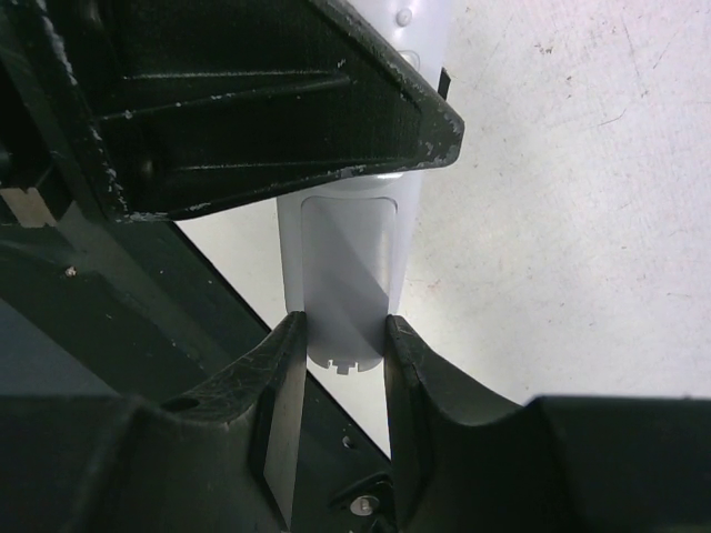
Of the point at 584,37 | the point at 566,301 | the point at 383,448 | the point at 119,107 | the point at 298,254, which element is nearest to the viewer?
the point at 119,107

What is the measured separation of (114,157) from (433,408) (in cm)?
7.5

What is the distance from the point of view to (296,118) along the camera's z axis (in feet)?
0.31

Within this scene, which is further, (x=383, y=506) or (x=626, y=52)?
(x=383, y=506)

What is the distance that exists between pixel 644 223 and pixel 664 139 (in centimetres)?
6.5

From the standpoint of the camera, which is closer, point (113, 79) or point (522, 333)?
point (113, 79)

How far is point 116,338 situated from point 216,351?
2.99 inches

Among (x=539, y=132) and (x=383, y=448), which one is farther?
(x=383, y=448)

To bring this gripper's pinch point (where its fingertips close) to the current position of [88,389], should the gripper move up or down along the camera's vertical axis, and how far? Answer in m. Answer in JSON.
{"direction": "down", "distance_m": 0.083}

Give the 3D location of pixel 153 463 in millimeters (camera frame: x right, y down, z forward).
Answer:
(-17, 17, 38)

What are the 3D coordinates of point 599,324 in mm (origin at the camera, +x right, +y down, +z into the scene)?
(214, 52, 377)

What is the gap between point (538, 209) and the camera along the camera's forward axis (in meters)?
0.32

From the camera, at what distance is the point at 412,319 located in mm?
355

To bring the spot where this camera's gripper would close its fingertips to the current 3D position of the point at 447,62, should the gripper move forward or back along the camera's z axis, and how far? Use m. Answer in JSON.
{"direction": "forward", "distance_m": 0.123}

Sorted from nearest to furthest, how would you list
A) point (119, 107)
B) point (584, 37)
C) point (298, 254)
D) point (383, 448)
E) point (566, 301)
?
point (119, 107) < point (298, 254) < point (584, 37) < point (566, 301) < point (383, 448)

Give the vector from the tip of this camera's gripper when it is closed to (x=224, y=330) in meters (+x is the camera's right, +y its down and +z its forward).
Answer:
(-0.098, 0.033, 0.194)

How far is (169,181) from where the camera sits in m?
0.10

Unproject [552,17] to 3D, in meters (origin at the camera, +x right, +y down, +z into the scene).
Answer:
(0.123, -0.153, 0.266)

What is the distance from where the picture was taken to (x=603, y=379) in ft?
1.33

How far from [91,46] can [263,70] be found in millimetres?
30

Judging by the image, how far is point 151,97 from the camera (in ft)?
0.27

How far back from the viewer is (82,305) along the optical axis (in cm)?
32.1

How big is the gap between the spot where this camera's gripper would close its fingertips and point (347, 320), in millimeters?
3

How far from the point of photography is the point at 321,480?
1.409 feet

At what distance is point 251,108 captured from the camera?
92 mm

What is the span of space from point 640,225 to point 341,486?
36.0 centimetres

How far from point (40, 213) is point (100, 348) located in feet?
0.98
